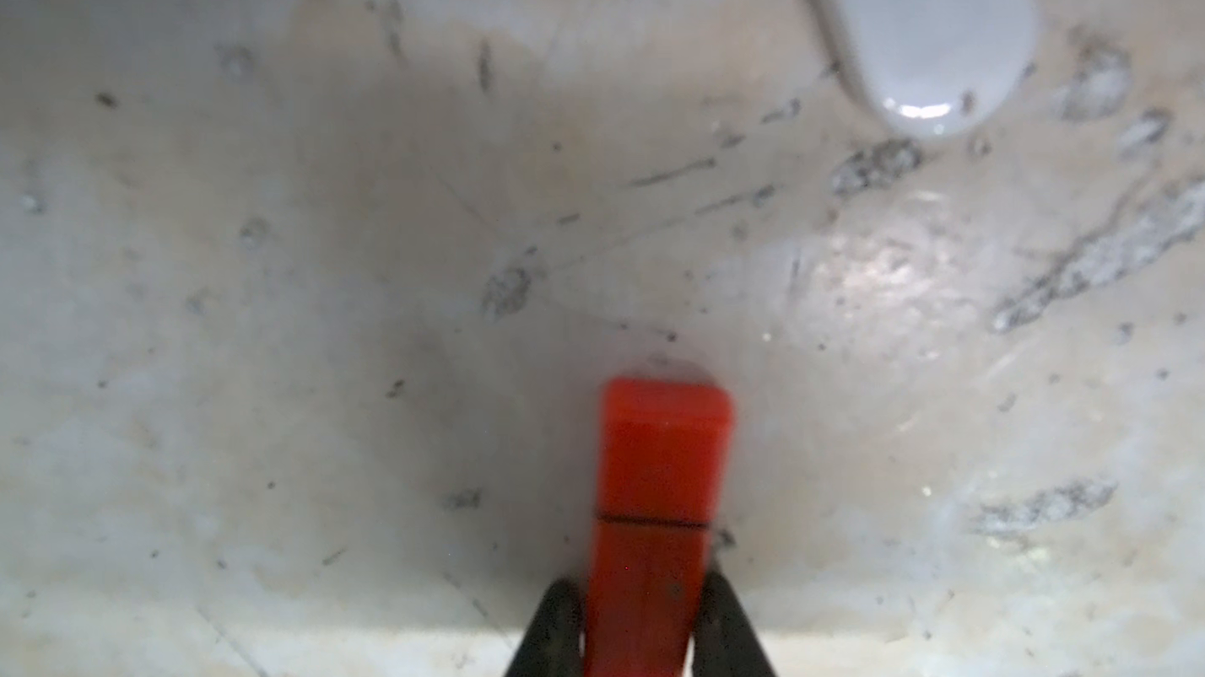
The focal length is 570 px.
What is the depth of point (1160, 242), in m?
0.062
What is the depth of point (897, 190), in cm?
6.0
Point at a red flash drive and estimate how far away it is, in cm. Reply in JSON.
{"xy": [668, 422], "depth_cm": 6.8}
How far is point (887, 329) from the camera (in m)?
0.067
